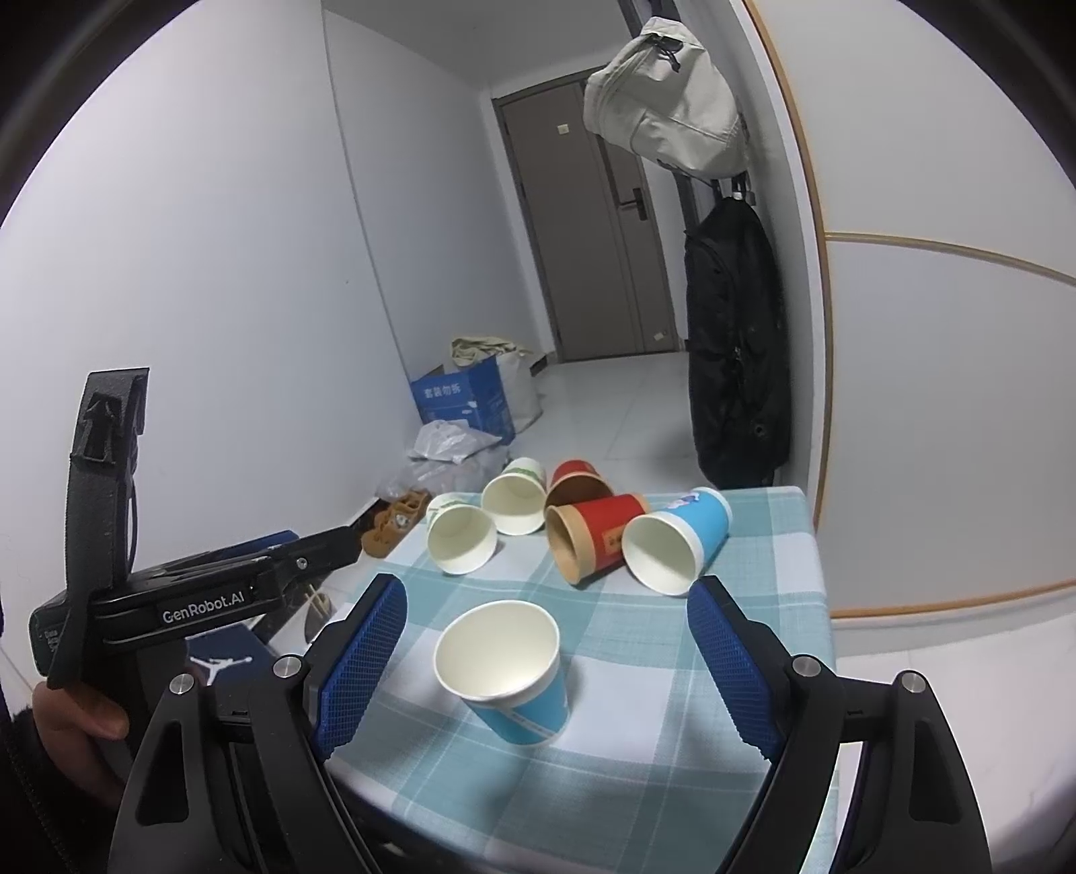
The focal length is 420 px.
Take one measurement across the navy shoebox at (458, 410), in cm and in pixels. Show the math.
Actual span ~ 34.7 cm
Edge pixels: (421, 420), (505, 398)
Span in pixels = sqrt((505 - 421)**2 + (420 - 398)**2) = 87 px
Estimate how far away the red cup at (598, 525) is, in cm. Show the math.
Actual span ~ 5.6 cm
Edge pixels: (594, 500), (606, 567)
Span in pixels = sqrt((606 - 594)**2 + (567 - 500)**2) = 68 px
Distance = focal length * actual span / span in pixels = 420 * 5.6 / 68 = 34.6 cm
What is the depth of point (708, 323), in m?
0.52
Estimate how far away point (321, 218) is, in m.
1.08
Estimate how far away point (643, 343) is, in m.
2.56
